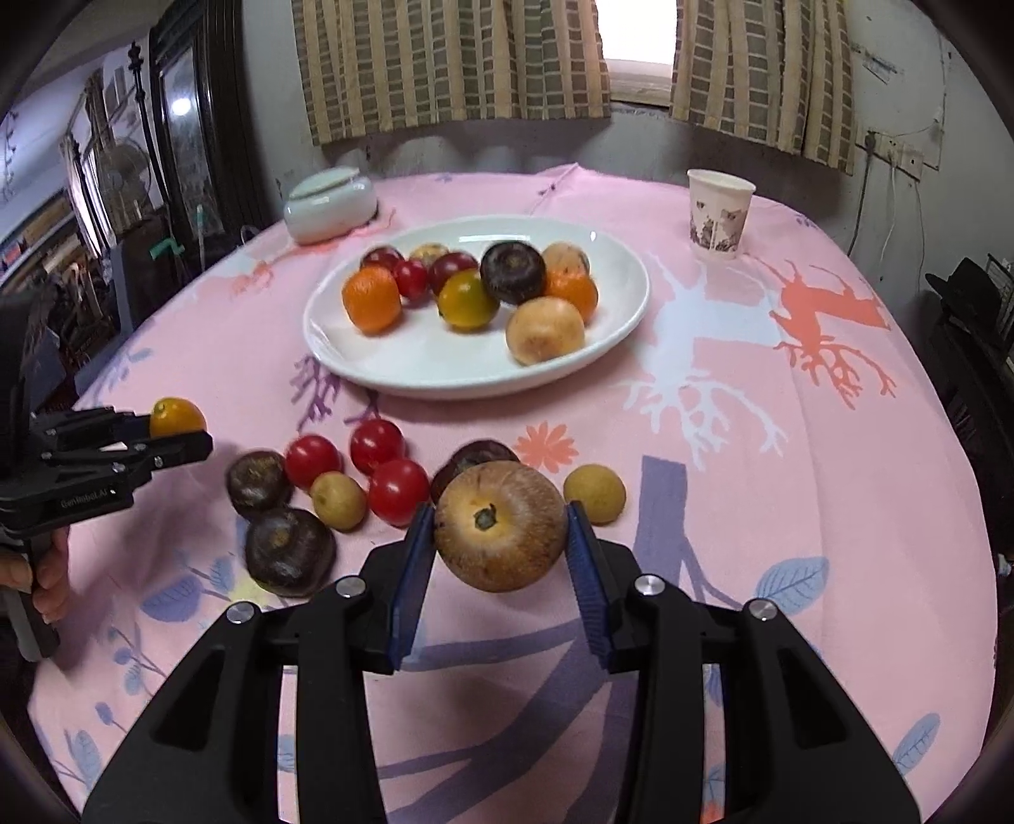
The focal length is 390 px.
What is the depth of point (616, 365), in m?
0.232
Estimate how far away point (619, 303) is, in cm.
25.5
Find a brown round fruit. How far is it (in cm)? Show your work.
Pixel: (501, 525)
Edge pixels: (436, 526), (565, 526)
Apparent size = 565 - 436 = 129 px
Physical size ≈ 3.6 cm
Depth = focal length * physical size / apparent size = 390 * 3.6 / 129 = 10.9 cm
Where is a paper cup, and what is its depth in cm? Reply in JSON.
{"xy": [721, 213], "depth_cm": 28.8}
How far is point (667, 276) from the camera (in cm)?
30.0
